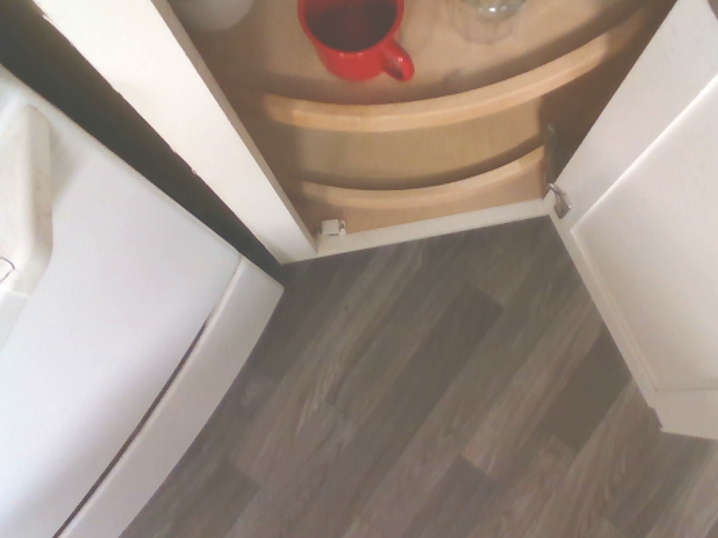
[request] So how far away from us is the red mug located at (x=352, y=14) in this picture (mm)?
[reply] I'd say 751 mm.
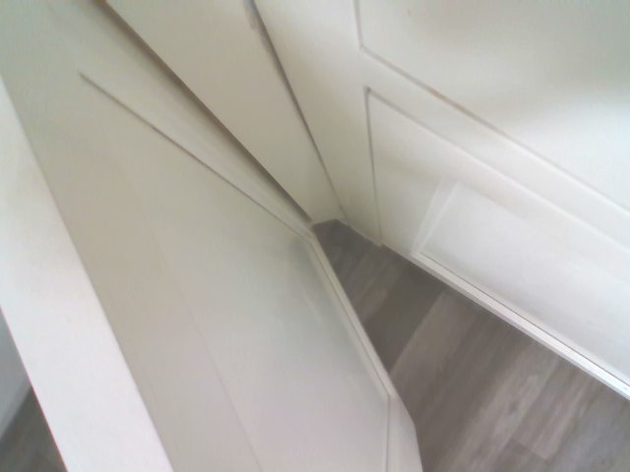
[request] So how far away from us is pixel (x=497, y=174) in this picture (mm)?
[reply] I'd say 259 mm.
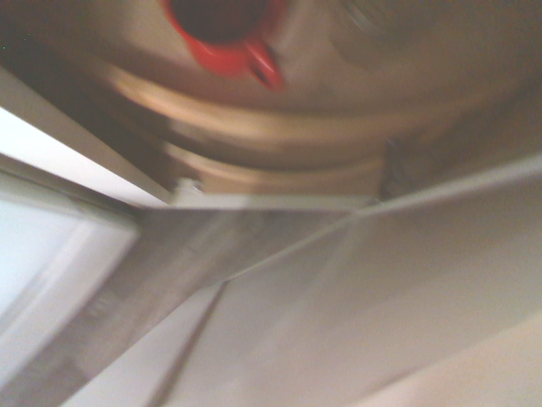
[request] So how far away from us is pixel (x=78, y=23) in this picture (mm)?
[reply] I'd say 445 mm.
